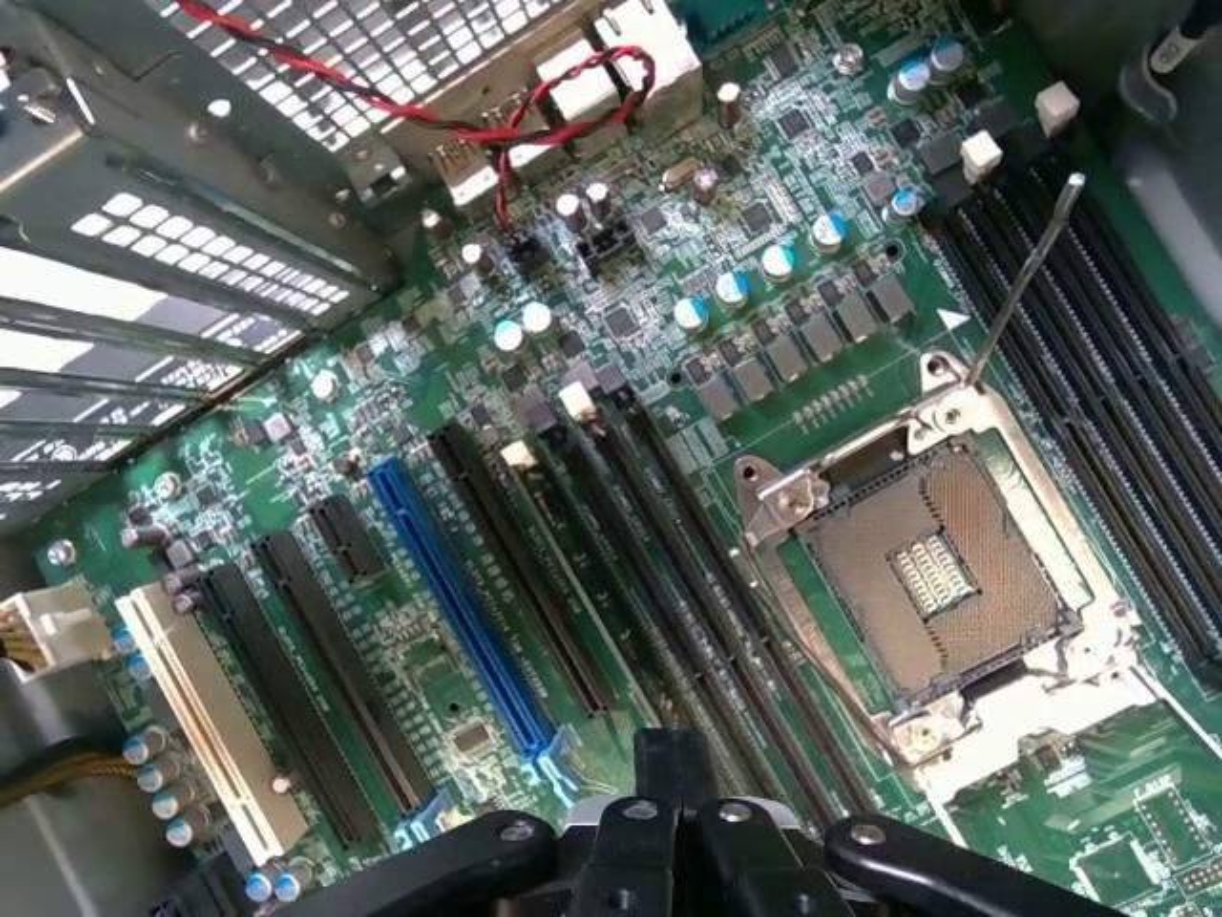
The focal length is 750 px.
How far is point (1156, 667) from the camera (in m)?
0.194
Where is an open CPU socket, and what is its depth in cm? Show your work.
Position in the image: (936, 575)
Edges: (859, 436), (1035, 743)
Apparent size = sqrt((1035 - 859)^2 + (743 - 436)^2) = 354 px
Actual size: about 9.1 cm
Depth = focal length * actual size / apparent size = 750 * 9.1 / 354 = 19.3 cm
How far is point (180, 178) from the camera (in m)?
0.128
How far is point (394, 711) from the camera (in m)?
0.220
